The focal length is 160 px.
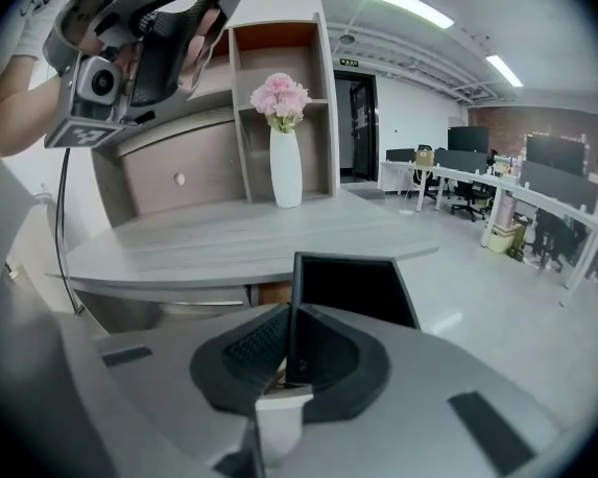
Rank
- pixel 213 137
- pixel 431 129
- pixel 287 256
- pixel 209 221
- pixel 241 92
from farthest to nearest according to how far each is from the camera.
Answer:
pixel 431 129
pixel 213 137
pixel 241 92
pixel 209 221
pixel 287 256

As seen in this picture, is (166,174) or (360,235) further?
(166,174)

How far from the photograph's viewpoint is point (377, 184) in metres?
3.177

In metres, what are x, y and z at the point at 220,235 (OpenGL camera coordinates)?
(-0.141, 0.006, -0.268)

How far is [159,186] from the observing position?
0.497m

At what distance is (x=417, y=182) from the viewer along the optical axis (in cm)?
278.8

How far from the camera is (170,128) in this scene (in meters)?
0.392

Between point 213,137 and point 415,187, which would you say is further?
point 415,187

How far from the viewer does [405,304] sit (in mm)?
114

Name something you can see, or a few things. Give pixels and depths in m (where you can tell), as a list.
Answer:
- drawer (212, 310)
- desk (233, 239): 0.248 m

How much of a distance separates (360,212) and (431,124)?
4.460 meters

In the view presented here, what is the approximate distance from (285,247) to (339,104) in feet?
14.389

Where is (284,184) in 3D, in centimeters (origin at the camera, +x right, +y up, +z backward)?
(-3.6, 13.2, -36.6)

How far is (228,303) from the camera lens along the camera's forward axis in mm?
228

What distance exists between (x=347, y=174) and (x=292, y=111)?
4084mm

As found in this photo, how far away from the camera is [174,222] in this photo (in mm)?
369

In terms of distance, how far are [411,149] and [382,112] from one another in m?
1.173

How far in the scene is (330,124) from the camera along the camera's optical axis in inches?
14.67
